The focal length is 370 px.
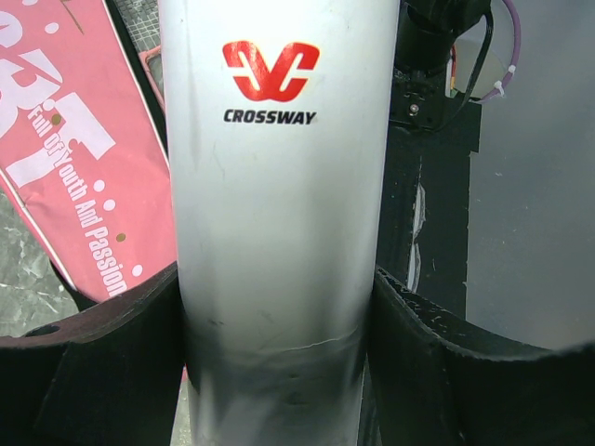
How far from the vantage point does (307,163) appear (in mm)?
84

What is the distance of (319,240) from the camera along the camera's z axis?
0.296 ft

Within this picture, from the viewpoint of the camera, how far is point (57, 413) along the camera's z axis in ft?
0.201

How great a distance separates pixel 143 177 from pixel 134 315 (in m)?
0.287

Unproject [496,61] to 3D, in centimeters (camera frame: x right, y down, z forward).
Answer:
(24.3, -19.8, 43.6)

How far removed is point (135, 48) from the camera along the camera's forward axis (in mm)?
422

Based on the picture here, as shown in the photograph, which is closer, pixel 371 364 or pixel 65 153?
pixel 371 364

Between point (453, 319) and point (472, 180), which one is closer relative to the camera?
point (453, 319)

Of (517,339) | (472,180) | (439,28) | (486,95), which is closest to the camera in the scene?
(517,339)

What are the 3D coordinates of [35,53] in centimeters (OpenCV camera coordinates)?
(-28.6, -18.9, 39.6)

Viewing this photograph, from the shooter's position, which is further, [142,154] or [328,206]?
[142,154]

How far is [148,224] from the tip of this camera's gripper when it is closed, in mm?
221

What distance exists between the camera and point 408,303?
9.9 centimetres

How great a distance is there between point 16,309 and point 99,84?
0.781 feet

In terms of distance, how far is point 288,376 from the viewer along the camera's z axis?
0.330 feet

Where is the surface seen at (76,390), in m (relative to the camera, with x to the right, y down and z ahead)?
(-0.039, 0.029, 0.063)

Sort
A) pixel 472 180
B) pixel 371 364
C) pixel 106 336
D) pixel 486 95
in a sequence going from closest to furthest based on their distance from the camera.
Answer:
pixel 106 336 < pixel 371 364 < pixel 472 180 < pixel 486 95

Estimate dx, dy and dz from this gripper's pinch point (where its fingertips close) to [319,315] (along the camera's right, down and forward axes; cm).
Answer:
(1.2, 0.6, -5.2)

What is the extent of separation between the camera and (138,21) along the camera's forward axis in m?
0.451

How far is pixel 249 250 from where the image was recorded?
8.9 cm

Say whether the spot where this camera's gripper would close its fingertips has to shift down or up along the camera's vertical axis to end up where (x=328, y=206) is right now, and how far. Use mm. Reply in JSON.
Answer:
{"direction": "up", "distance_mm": 22}

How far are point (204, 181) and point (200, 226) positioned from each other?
1.2 cm

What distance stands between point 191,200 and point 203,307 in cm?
3.0

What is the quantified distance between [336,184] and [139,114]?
34.5cm

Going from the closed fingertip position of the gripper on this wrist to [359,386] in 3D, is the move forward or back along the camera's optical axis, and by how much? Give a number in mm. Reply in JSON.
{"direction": "back", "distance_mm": 29}

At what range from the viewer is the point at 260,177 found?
0.084 meters

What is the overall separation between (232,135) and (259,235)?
0.024 metres
